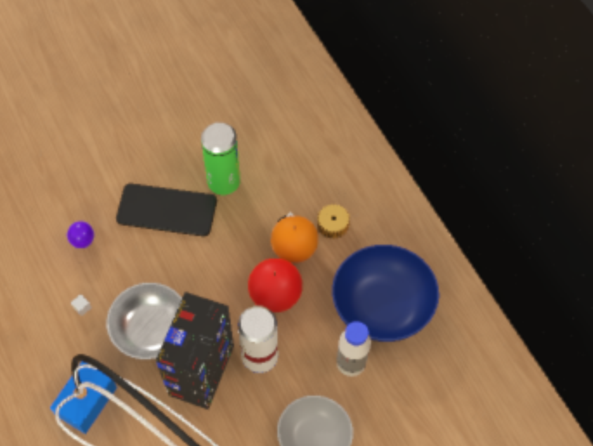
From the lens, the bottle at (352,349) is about 129 cm away.
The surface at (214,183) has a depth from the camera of 148 cm.
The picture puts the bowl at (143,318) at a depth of 140 cm.
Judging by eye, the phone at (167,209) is 149 cm from the camera.
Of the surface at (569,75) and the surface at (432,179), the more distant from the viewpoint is the surface at (432,179).
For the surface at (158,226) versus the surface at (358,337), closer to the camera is the surface at (358,337).
